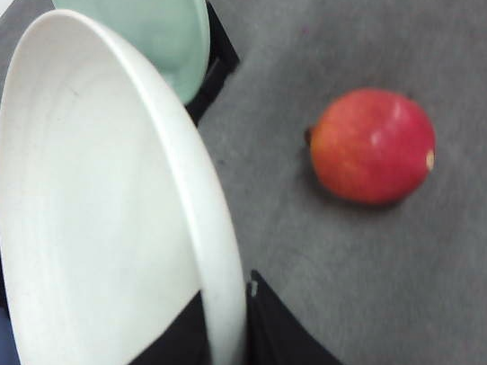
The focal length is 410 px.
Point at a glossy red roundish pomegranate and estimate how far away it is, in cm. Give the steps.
Position in the image: (373, 146)
Edges: (371, 88), (371, 204)
Size in pixels = 204 - 88 = 116 px
True size: about 7.9 cm
Depth = focal length * true size / size in pixels = 410 * 7.9 / 116 = 27.9 cm
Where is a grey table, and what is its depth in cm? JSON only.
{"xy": [402, 315], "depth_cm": 26.6}
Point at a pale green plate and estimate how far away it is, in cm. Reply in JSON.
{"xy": [146, 18], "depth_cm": 38.3}
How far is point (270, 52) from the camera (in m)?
0.415
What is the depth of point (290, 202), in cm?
33.2
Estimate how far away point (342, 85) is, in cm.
36.3
